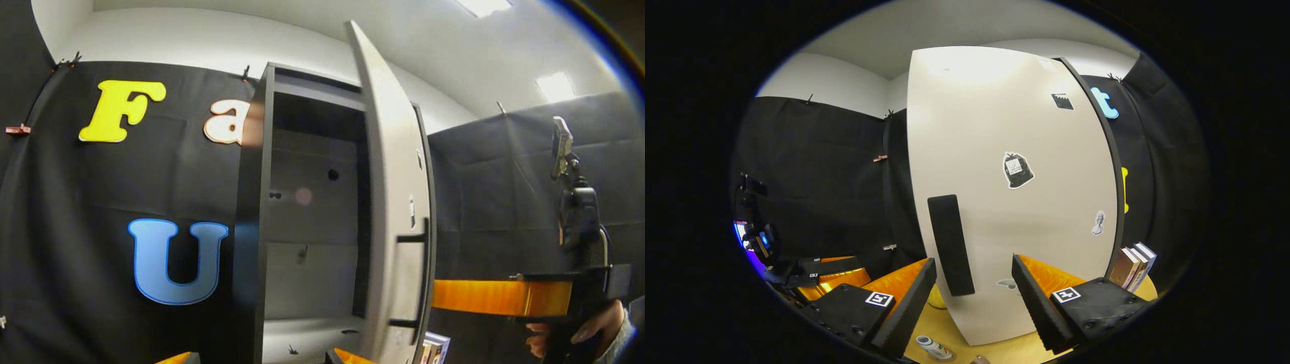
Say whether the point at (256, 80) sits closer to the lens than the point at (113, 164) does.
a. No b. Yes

a.

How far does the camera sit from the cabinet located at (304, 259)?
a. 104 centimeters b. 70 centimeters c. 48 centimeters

b.

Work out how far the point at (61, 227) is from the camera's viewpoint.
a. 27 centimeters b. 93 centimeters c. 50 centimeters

c.

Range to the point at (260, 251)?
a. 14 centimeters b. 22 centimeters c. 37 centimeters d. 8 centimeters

c.

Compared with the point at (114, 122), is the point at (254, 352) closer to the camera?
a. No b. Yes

b.

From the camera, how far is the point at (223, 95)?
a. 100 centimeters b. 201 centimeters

a.

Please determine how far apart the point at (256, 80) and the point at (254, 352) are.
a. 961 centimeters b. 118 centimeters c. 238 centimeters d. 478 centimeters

b.

